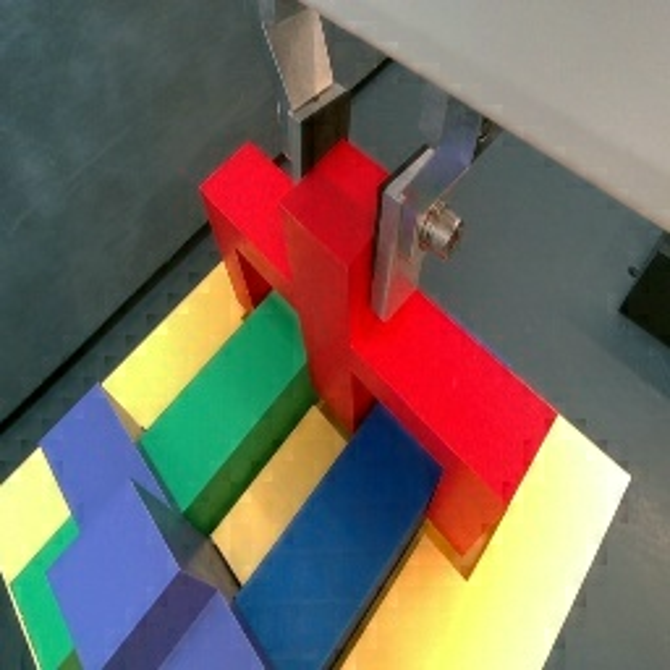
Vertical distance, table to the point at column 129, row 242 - 2.8 centimetres.
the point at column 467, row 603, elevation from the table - 5.4 centimetres.
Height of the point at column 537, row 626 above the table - 5.4 centimetres.
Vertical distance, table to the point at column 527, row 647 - 5.4 centimetres.
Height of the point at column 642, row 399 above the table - 0.0 centimetres.
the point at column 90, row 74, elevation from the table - 9.3 centimetres.
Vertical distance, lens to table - 25.0 centimetres.
